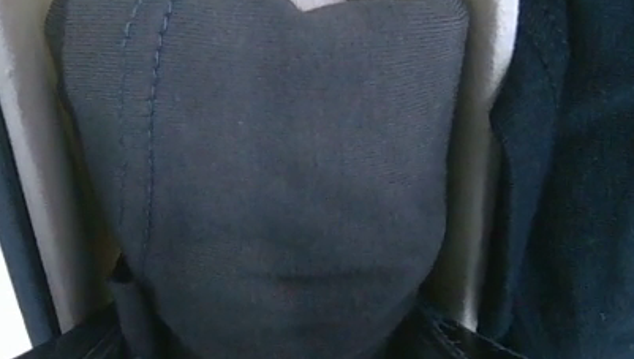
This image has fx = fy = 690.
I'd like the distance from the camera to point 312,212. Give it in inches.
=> Roughly 3.5 inches
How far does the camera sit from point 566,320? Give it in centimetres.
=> Roughly 11.5 centimetres
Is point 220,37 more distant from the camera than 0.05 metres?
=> Yes
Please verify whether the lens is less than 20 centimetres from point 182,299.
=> Yes
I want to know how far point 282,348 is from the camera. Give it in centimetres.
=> Roughly 10.1 centimetres
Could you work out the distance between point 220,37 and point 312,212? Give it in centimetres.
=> Roughly 2.5 centimetres
